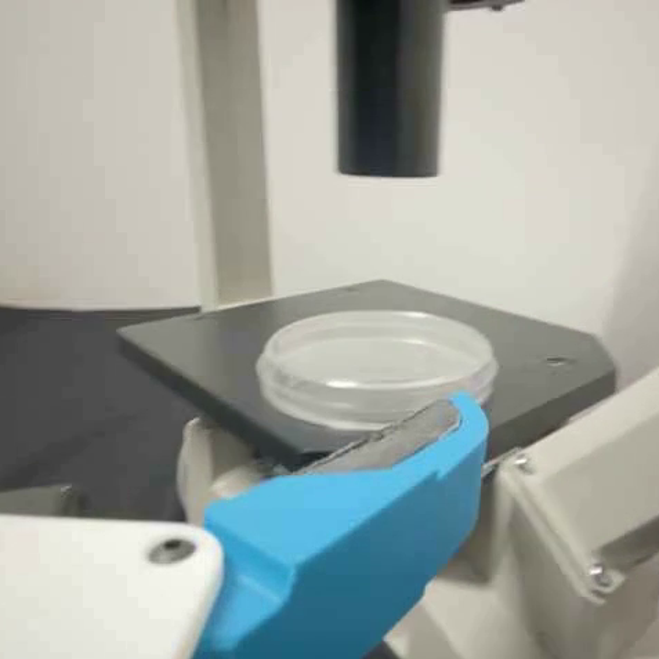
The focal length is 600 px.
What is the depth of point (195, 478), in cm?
32.7
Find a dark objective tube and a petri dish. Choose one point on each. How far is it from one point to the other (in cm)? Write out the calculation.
Dark objective tube: at (390, 83), depth ≈ 22.9 cm
Petri dish: at (376, 362), depth ≈ 23.8 cm
Offset across the image ≈ 10.7 cm
Depth offset = 23.8 - 22.9 = 0.9 cm
Total distance = sqrt(offset across the image^2 + depth offset^2) = sqrt(10.7^2 + 0.9^2) = 10.7 cm
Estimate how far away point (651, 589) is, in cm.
22.1
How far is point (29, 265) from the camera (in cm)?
91.6
